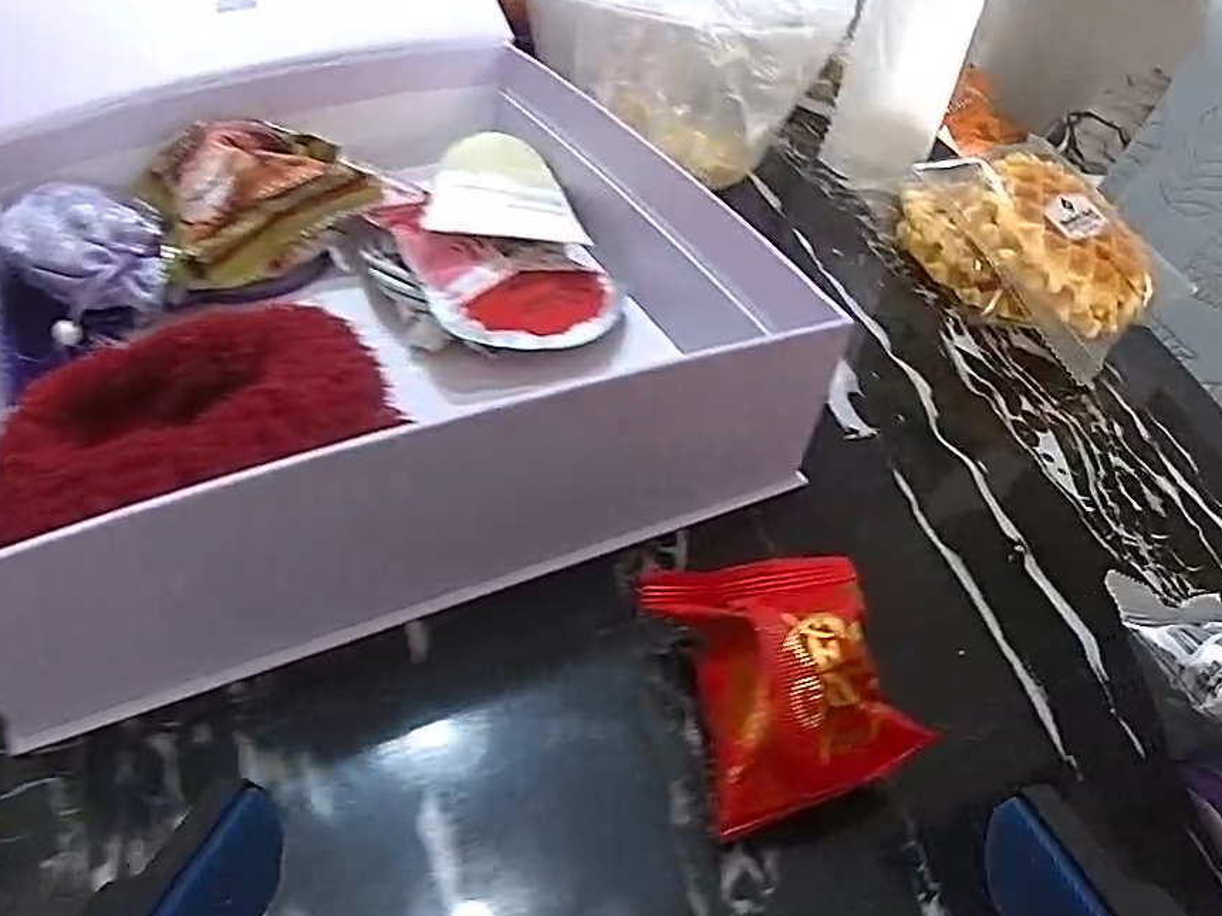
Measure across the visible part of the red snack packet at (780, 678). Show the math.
True span ≈ 5.7 cm
Edge pixels: (735, 566), (831, 800)
Apparent span = √((831 - 735)² + (800 - 566)²) = 253 px
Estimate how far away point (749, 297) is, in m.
0.24
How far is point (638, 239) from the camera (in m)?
0.29
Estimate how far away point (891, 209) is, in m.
0.39
